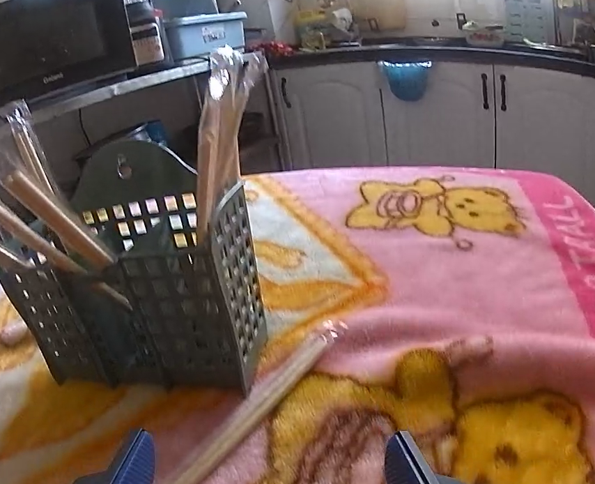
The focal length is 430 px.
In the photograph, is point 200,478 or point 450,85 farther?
point 450,85

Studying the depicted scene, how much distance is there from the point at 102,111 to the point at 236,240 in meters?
1.36

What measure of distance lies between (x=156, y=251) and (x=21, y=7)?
33.91 inches

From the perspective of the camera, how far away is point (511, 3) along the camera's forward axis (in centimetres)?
150.7

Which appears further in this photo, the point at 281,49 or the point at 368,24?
the point at 368,24

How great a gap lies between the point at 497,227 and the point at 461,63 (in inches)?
43.42

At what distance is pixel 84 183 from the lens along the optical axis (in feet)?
0.96

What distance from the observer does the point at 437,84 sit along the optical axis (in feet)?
4.47

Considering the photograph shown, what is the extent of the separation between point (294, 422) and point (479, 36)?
1.75 meters

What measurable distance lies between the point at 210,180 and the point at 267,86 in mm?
1544

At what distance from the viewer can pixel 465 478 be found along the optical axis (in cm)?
18.4

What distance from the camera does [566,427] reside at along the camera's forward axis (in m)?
0.20

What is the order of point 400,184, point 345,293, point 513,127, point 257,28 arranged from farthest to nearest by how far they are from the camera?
point 257,28 > point 513,127 > point 400,184 > point 345,293

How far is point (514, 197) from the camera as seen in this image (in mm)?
504

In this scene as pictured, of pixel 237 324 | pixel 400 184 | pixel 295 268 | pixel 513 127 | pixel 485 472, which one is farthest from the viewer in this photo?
pixel 513 127

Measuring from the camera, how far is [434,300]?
327 millimetres

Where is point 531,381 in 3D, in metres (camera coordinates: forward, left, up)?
(0.229, -0.149, -0.079)

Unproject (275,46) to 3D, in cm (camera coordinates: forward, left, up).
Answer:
(153.4, 7.2, 76.3)

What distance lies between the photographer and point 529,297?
0.31 meters

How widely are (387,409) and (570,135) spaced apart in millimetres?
1395

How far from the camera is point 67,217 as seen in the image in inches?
7.92

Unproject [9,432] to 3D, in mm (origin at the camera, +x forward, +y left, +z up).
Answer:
(248, 221, -135)
